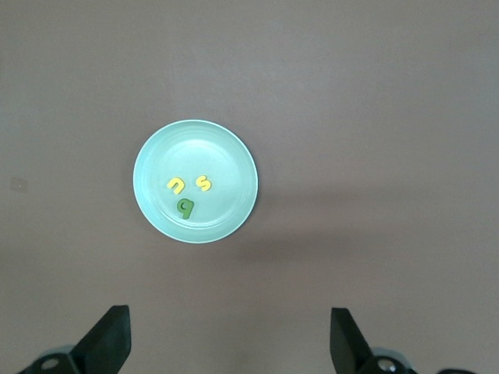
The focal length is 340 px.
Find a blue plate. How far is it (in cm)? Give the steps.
Position in the image: (194, 172)
Edge pixels: (133, 181), (257, 181)
Apparent span = 257 - 133 = 124 px
Real span ≈ 19.8 cm
Distance from the camera = focal length * real span / apparent span = 340 * 19.8 / 124 = 54.3 cm
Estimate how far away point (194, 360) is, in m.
0.621
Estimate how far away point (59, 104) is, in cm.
55.3
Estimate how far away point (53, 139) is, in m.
0.563
